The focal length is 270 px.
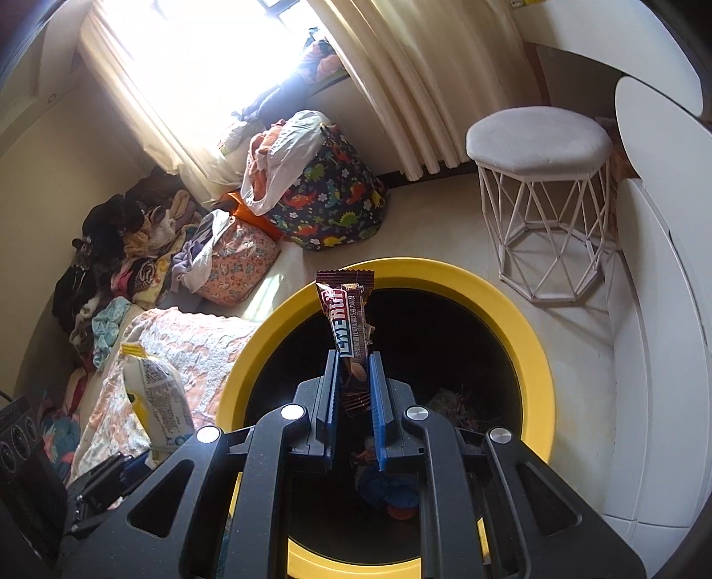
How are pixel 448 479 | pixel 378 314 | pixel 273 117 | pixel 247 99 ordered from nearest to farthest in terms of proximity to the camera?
1. pixel 448 479
2. pixel 378 314
3. pixel 273 117
4. pixel 247 99

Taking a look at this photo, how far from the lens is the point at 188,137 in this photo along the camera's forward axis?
1233mm

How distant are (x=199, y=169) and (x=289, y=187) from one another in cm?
90.6

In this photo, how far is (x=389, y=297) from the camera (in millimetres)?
248

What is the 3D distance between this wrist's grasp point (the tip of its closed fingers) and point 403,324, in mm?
137

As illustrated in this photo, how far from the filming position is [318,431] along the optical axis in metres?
0.073

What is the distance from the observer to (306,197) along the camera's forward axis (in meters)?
1.018

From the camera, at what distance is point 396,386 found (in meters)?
0.093

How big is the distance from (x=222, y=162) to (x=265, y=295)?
926mm

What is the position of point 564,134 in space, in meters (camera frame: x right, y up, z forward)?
(0.418, 0.316, 0.353)

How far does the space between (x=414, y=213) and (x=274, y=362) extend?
1.050 m

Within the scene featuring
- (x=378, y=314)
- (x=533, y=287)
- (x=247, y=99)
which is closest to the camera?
(x=378, y=314)

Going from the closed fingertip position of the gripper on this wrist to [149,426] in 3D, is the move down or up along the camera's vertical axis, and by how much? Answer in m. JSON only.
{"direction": "down", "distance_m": 0.040}

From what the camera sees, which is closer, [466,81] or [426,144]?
[466,81]

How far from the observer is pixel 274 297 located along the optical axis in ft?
4.312

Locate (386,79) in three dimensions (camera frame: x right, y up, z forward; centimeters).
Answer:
(11.6, 78.1, 77.0)

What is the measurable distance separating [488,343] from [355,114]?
120.8 centimetres

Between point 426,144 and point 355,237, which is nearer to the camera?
point 426,144

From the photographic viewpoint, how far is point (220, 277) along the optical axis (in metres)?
1.333

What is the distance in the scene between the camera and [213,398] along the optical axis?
11.70 inches

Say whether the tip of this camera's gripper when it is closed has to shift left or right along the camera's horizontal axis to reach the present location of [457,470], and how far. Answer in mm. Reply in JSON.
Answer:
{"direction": "right", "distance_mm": 24}

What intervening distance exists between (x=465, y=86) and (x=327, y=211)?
76.1 centimetres

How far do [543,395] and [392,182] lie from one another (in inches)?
53.07

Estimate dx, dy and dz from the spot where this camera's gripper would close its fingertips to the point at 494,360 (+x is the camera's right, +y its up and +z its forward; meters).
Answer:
(0.104, -0.015, 0.053)

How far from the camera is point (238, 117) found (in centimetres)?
149.6

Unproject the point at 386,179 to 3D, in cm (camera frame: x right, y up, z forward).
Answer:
(16.1, 57.5, 130.4)

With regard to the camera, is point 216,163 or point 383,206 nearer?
point 383,206
